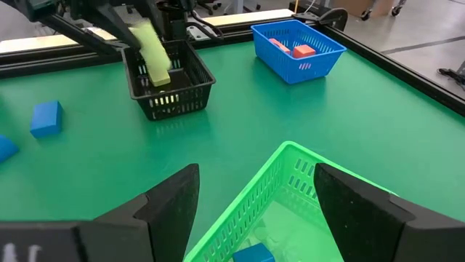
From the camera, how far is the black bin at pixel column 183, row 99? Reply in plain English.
315 millimetres.
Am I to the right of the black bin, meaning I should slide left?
yes
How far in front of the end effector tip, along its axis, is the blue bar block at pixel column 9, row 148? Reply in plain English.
The blue bar block at pixel column 9, row 148 is 156 millimetres ahead.
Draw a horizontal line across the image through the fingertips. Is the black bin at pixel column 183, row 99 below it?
No.
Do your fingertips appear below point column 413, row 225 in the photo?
No.
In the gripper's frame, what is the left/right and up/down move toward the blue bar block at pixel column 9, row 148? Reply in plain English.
To line the gripper up with the blue bar block at pixel column 9, row 148 in its own frame, it should move 278 millimetres to the left and 60 millimetres down.
